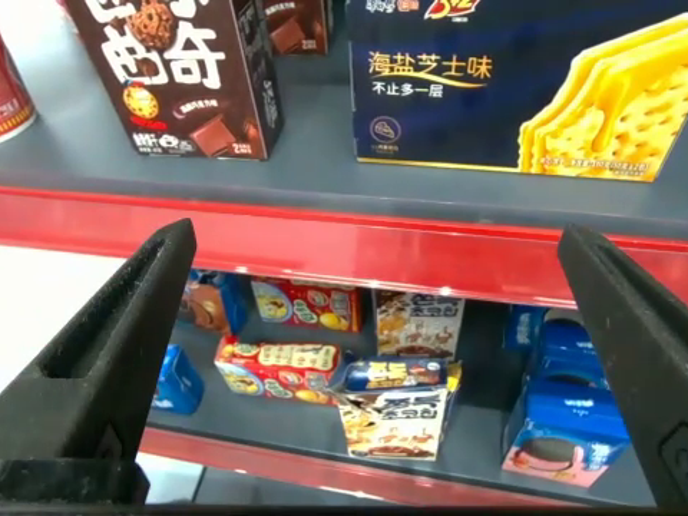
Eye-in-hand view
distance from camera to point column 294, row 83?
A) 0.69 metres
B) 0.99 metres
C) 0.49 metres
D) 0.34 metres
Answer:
D
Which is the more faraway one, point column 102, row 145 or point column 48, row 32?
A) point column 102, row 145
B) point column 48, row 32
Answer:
B
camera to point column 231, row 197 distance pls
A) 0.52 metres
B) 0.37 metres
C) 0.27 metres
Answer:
C
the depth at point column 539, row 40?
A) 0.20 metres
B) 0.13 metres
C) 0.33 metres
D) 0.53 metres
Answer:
A
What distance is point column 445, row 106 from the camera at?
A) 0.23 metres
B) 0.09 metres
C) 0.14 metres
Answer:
A
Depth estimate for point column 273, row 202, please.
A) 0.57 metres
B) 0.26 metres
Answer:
B
